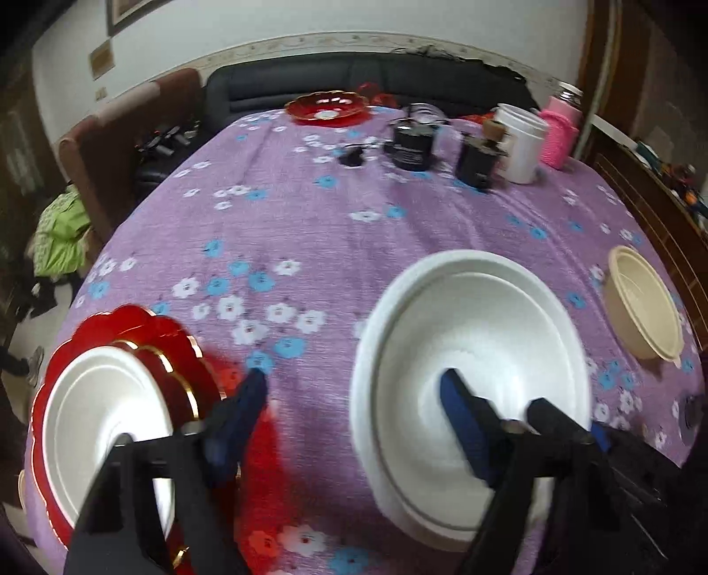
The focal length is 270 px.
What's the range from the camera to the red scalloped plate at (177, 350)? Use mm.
133 millimeters
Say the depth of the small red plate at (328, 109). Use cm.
47.7 centimeters
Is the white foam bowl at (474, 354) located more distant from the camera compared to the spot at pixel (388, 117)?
No
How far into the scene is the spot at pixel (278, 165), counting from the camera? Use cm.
33.7 centimeters
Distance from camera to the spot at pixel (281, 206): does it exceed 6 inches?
Yes
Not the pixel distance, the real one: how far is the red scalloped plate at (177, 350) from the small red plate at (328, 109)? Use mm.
556 millimeters
